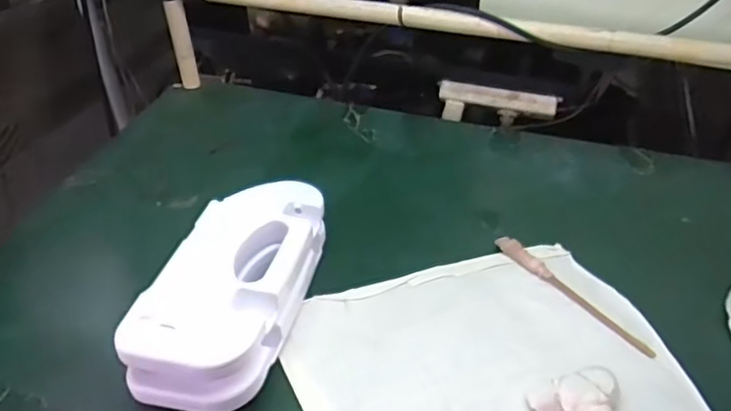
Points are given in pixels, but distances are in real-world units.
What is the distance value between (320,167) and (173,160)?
20.3 centimetres

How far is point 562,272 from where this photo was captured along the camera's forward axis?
67.5cm

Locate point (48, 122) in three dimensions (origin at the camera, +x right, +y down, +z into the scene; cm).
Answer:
(-58.6, -15.6, 111.1)

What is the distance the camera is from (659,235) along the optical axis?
0.75 metres

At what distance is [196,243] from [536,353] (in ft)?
1.17

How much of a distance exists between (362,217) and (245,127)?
0.25 meters

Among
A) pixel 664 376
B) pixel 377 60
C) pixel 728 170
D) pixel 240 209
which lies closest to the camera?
pixel 664 376

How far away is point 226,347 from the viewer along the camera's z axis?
0.51 meters

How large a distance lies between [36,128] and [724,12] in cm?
111.8

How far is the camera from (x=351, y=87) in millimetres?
1175

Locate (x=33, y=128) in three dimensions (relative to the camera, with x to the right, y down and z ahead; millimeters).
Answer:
(-585, -139, 1061)

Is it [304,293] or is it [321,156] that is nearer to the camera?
[304,293]

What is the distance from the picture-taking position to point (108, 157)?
83.8 cm

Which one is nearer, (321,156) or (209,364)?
(209,364)

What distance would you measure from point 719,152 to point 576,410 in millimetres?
1314

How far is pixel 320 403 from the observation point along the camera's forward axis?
0.55 m

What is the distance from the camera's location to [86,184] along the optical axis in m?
0.79

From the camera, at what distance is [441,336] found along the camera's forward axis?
0.60 metres

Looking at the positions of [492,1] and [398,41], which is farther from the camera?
[398,41]

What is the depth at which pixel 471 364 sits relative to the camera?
0.58m

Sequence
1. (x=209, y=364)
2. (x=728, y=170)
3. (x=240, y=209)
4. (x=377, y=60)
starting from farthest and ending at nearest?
(x=377, y=60), (x=728, y=170), (x=240, y=209), (x=209, y=364)

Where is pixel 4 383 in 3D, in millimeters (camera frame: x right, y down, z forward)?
(-337, 166, 580)

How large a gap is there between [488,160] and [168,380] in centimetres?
50.9
